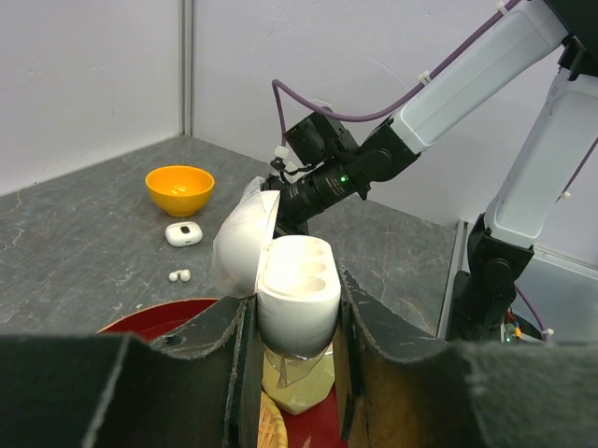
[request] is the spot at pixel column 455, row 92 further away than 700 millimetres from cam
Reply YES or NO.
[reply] NO
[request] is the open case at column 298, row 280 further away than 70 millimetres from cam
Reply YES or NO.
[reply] YES
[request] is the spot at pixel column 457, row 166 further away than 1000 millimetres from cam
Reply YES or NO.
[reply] NO
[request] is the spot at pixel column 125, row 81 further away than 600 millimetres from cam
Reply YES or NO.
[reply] YES
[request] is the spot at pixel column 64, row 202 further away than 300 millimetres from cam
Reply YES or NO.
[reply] YES
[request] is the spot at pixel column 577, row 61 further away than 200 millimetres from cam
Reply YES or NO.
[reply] YES
